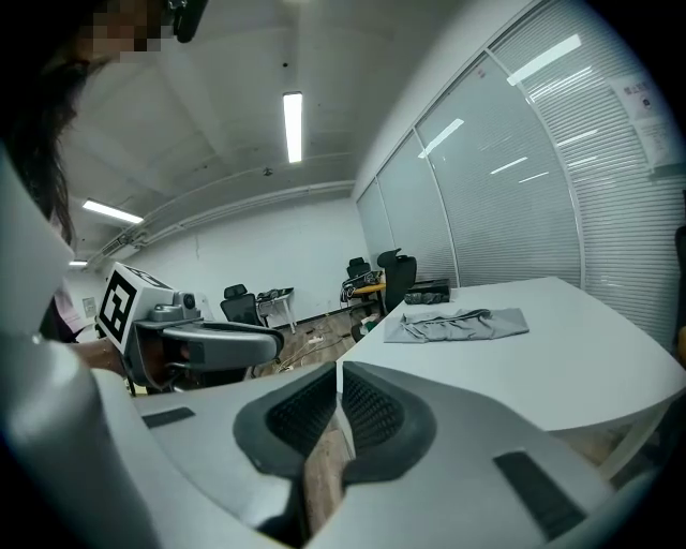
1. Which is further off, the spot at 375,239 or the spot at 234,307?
The spot at 375,239 sits farther back.
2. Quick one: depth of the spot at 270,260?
10.3 ft from the camera.
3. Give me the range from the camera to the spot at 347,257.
I'd estimate 11.4 ft.
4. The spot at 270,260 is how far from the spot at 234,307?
Estimated: 4.6 ft.
